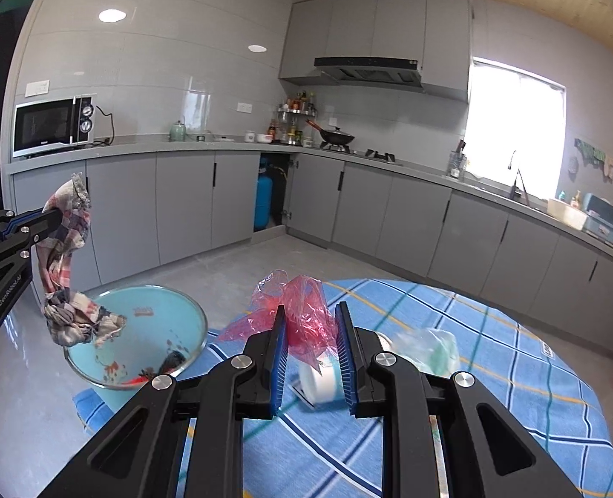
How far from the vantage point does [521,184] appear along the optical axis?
1539mm

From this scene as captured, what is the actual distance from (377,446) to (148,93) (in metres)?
2.138

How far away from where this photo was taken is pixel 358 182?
192.1cm

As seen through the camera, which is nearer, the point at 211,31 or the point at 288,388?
the point at 288,388

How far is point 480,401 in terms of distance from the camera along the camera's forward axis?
0.174 ft

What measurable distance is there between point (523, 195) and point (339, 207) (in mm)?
1576

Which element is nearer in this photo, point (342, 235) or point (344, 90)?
point (342, 235)

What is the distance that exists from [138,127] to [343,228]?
5.845ft

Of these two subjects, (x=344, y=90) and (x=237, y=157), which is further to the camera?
(x=344, y=90)

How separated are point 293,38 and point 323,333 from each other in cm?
296.0

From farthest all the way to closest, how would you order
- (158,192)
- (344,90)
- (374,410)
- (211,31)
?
1. (344,90)
2. (211,31)
3. (158,192)
4. (374,410)

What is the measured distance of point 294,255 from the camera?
2038mm

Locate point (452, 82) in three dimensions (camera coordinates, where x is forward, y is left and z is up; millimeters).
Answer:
(1471, -1106, 1257)

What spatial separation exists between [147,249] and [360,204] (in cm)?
151.2

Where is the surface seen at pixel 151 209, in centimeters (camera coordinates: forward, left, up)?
(125.4, 85.1, 21.2)

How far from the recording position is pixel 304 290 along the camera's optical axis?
0.129 m

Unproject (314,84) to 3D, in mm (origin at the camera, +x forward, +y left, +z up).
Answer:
(2413, -83, 1756)

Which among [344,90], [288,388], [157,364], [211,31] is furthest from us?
[344,90]

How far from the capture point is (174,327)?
0.422m

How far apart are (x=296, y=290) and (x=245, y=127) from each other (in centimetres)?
249.8

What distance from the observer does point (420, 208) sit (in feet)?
5.601

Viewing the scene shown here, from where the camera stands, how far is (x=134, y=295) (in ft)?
1.262

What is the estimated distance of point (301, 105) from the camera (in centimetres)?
244.5
